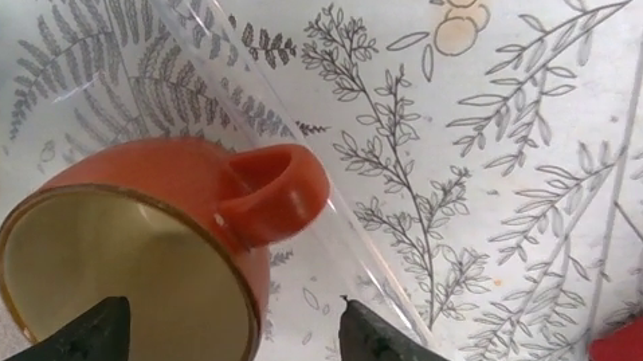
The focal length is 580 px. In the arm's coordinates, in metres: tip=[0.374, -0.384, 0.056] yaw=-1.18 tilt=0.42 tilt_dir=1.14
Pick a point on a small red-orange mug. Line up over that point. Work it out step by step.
Small red-orange mug: at (140, 273)
Spot straight below the gripper: (231, 309)
Error right in the image: about -0.024 m
Error up in the image: about 0.009 m
Image right, in the arm's axes = (cos(yaw), sin(yaw)) = (cos(-1.18), sin(-1.18)) = (0.381, -0.925)
Image up, in the arm's axes = (-sin(yaw), cos(yaw)) = (0.925, 0.381)
Move = error right * image right + error up * image up = -0.024 * (0.381, -0.925) + 0.009 * (0.925, 0.381) = (-0.001, 0.026) m
Target = tip + move = (0.374, -0.384) + (-0.001, 0.026) = (0.373, -0.358) m
Distance to move = sqrt((-0.001)^2 + 0.026^2) = 0.026 m
Lined up before moving (within 0.02 m)? 0.026 >= 0.02, so no
